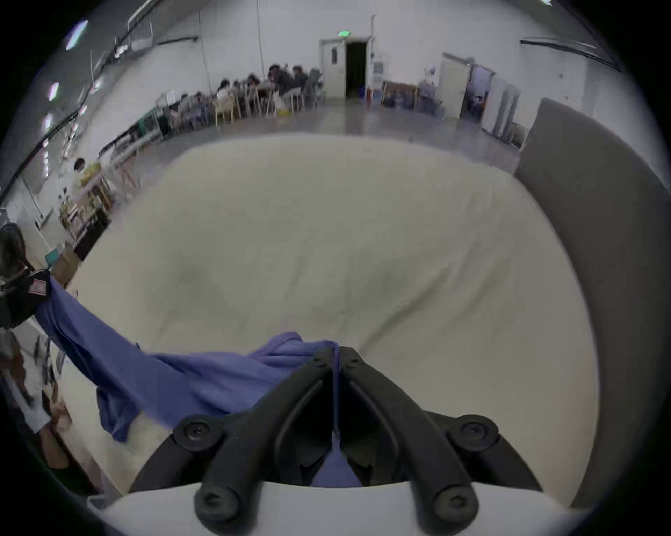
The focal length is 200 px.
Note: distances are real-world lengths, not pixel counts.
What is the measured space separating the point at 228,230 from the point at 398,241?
0.388m

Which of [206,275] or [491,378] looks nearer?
[491,378]

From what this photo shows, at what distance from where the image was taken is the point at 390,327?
0.291 meters

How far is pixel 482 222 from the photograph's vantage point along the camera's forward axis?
1.437ft

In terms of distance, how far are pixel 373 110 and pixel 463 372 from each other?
543.4cm

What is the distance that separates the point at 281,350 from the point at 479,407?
0.323 m

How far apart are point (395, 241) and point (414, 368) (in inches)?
9.65

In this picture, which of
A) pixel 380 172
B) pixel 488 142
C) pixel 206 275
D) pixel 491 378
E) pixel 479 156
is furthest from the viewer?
pixel 488 142

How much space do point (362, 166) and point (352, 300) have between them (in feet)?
1.546

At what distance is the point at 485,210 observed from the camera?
473 millimetres

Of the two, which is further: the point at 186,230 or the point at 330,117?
the point at 330,117

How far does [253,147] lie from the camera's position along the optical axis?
0.768 metres

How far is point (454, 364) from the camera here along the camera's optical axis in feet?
0.818

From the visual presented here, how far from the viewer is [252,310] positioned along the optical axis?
310mm

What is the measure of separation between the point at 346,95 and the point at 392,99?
176.5 cm

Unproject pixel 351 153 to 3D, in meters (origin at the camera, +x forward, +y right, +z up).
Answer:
(0.664, 0.059, 0.433)

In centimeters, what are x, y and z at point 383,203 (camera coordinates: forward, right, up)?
(46.7, 12.0, 16.0)

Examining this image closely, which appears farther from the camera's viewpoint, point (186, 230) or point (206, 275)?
point (186, 230)

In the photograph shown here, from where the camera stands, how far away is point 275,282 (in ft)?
1.119

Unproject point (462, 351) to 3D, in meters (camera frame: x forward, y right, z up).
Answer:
(0.260, 0.204, -0.133)

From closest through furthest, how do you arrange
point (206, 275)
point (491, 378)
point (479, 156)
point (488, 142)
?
point (491, 378) → point (206, 275) → point (479, 156) → point (488, 142)

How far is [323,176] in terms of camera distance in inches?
21.63

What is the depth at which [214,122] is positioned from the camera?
3862mm
